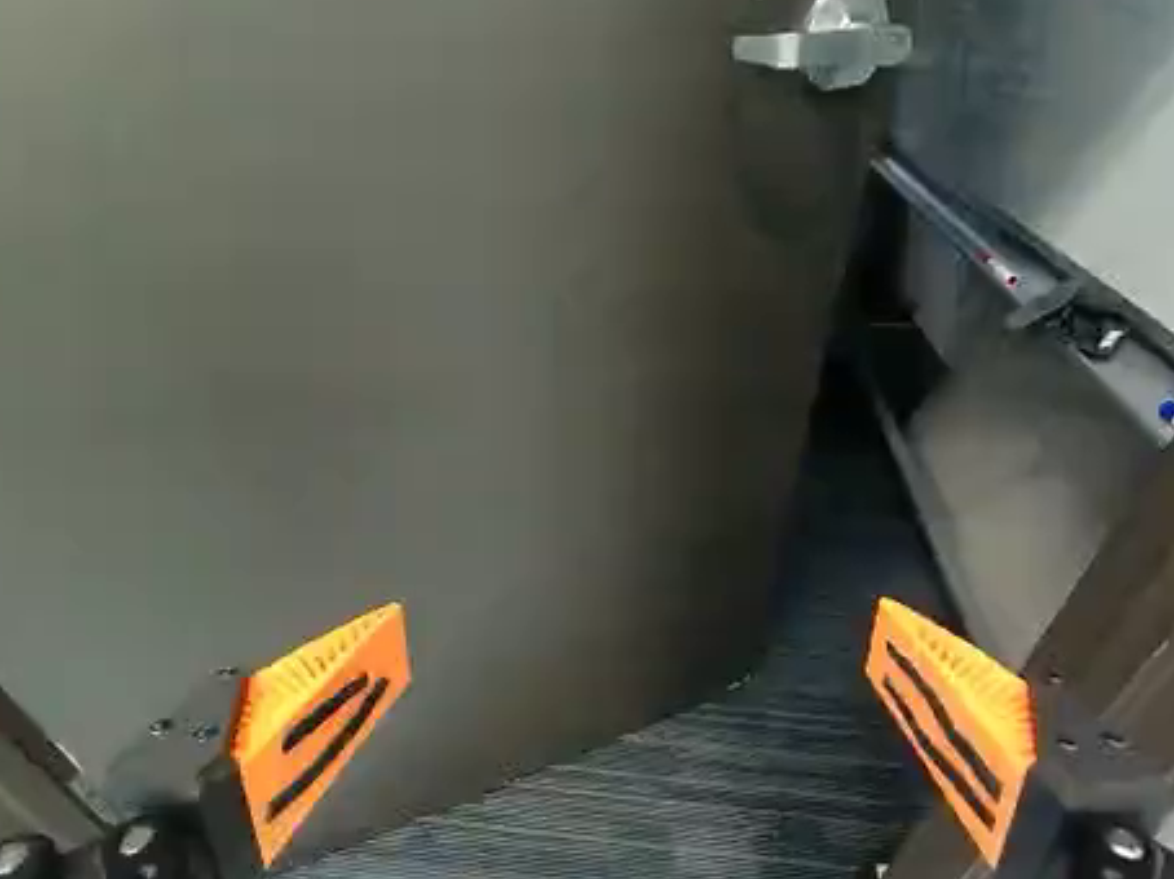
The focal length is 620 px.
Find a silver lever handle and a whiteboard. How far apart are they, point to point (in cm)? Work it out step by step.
Silver lever handle: pixel (846, 37), depth ≈ 51.4 cm
Whiteboard: pixel (1162, 16), depth ≈ 77.7 cm
Gap across the image ≈ 56.6 cm
Depth gap = 77.7 − 51.4 = 26.3 cm
Total distance = √(gap across the image² + depth gap²) = √(56.6² + 26.3²) = 62.4 cm
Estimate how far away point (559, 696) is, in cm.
96.0
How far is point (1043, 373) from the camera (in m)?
1.283
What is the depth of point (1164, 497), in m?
0.305
